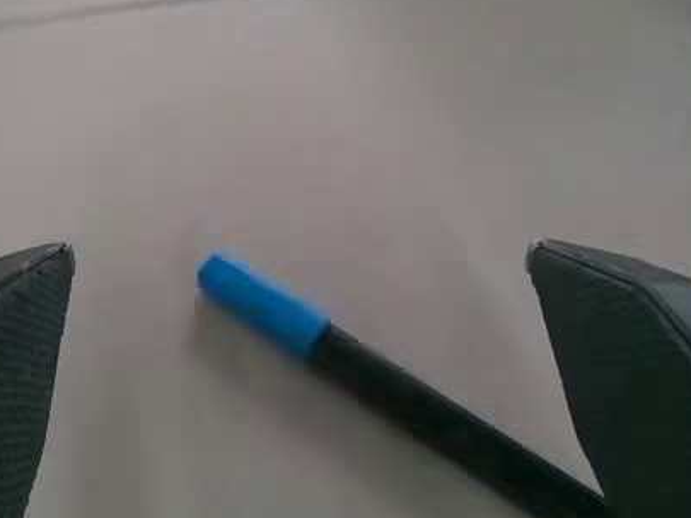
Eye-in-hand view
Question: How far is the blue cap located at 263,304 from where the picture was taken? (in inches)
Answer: In camera coordinates, the blue cap located at 263,304 has a depth of 6.3in.

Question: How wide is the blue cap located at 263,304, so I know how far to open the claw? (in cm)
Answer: The span of the blue cap located at 263,304 from edge to edge is 1.2cm.

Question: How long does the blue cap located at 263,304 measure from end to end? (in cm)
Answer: The length of the blue cap located at 263,304 is about 3.5cm.

